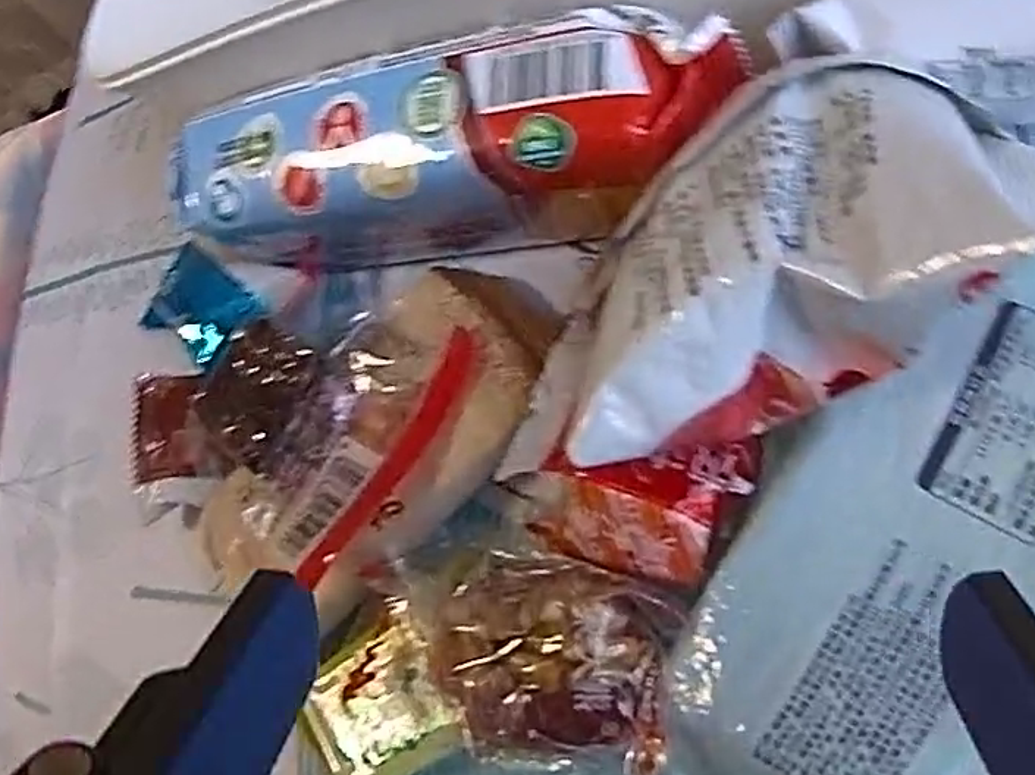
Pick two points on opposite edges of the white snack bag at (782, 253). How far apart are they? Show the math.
True size: about 5.8 cm
Edges: (710, 124), (855, 385)
Apparent size = sqrt((855 - 710)^2 + (385 - 124)^2) = 299 px
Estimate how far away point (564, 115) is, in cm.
18.9
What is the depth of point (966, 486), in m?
0.179
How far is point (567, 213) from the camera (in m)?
0.220
